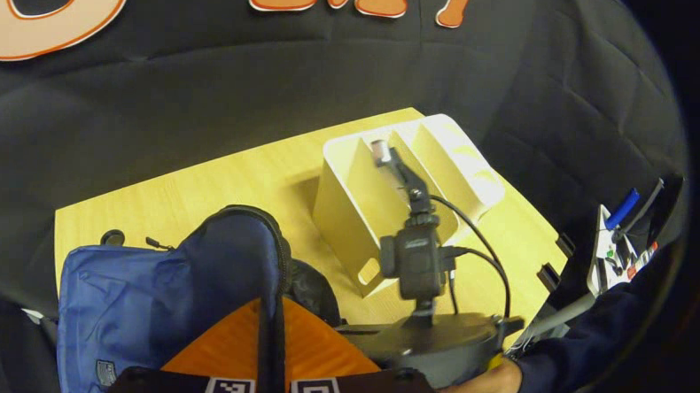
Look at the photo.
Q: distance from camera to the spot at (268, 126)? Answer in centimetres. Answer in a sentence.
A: The spot at (268, 126) sits 62.8 cm from the camera.
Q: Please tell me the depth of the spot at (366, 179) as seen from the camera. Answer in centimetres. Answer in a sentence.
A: Measured from the camera, the spot at (366, 179) is 55.0 cm away.
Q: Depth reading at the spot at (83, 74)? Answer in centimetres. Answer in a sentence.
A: By my estimate, the spot at (83, 74) is 24.1 cm from the camera.
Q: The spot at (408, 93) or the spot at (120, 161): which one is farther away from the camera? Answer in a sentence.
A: Between the spot at (408, 93) and the spot at (120, 161), the object deeper in the scene is the spot at (408, 93).
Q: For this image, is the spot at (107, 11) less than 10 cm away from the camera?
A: no
